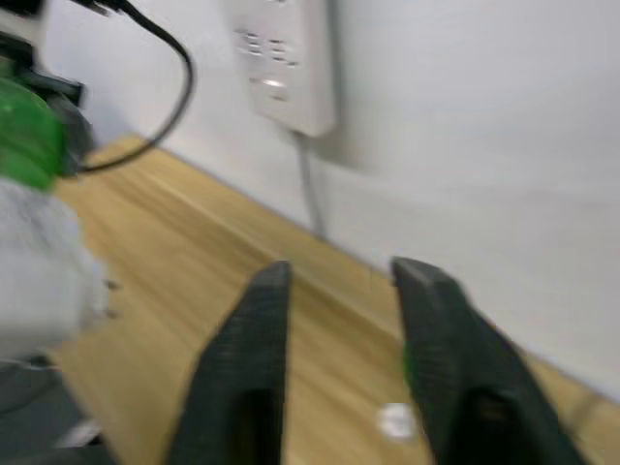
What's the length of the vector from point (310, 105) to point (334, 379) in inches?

9.1 inches

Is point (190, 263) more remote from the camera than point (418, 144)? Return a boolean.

true

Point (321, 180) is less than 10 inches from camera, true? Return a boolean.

false

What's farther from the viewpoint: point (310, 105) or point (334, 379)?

point (334, 379)

